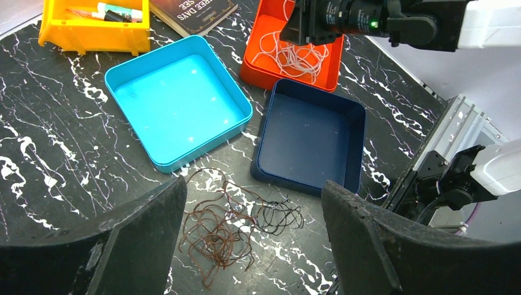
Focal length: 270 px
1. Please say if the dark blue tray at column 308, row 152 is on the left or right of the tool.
Right.
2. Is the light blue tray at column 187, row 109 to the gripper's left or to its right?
Left.
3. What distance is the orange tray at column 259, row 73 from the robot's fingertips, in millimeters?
~376 millimeters.
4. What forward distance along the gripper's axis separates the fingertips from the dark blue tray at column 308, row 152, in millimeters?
~242 millimeters.
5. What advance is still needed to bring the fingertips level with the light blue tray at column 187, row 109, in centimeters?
~28 centimeters.
